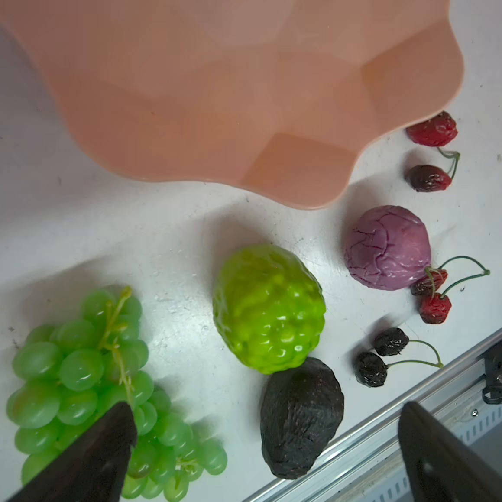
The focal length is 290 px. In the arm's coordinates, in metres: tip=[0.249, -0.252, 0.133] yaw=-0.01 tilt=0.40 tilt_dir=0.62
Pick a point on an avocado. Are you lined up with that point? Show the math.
Avocado: pixel (302, 406)
Where the gripper would land: (213, 313)
Gap right in the picture ≈ 0.057 m
Gap up in the picture ≈ -0.070 m
Picture right, in the arm's axes = (cos(yaw), sin(yaw)) = (cos(-0.01), sin(-0.01)) = (1.000, -0.010)
Picture up, in the arm's axes = (-sin(yaw), cos(yaw)) = (0.010, 1.000)
Move = gap right × picture right + gap up × picture up = 0.057 × (1.000, -0.010) + (-0.070) × (0.010, 1.000) = (0.056, -0.071) m
Target = tip + move = (0.249, -0.252) + (0.056, -0.071) = (0.305, -0.323) m
Distance to move = √(0.056² + (-0.071)²) = 0.090 m
Lined up (within 0.02 m)? 0.090 ≥ 0.02, so no
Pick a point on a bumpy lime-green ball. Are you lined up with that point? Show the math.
Bumpy lime-green ball: pixel (270, 307)
Where the gripper would land: (213, 313)
Gap right in the picture ≈ 0.026 m
Gap up in the picture ≈ 0.010 m
Picture right, in the arm's axes = (cos(yaw), sin(yaw)) = (cos(-0.01), sin(-0.01)) = (1.000, -0.010)
Picture up, in the arm's axes = (-sin(yaw), cos(yaw)) = (0.010, 1.000)
Move = gap right × picture right + gap up × picture up = 0.026 × (1.000, -0.010) + 0.010 × (0.010, 1.000) = (0.026, 0.010) m
Target = tip + move = (0.249, -0.252) + (0.026, 0.010) = (0.275, -0.242) m
Distance to move = √(0.026² + 0.010²) = 0.028 m
Lined up (within 0.02 m)? 0.028 ≥ 0.02, so no
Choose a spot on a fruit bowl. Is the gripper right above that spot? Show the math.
Fruit bowl: pixel (247, 94)
Where the gripper would land: (213, 313)
Gap right in the picture ≈ 0.028 m
Gap up in the picture ≈ 0.118 m
Picture right, in the arm's axes = (cos(yaw), sin(yaw)) = (cos(-0.01), sin(-0.01)) = (1.000, -0.010)
Picture up, in the arm's axes = (-sin(yaw), cos(yaw)) = (0.010, 1.000)
Move = gap right × picture right + gap up × picture up = 0.028 × (1.000, -0.010) + 0.118 × (0.010, 1.000) = (0.029, 0.118) m
Target = tip + move = (0.249, -0.252) + (0.029, 0.118) = (0.278, -0.134) m
Distance to move = √(0.029² + 0.118²) = 0.122 m
Lined up (within 0.02 m)? 0.122 ≥ 0.02, so no
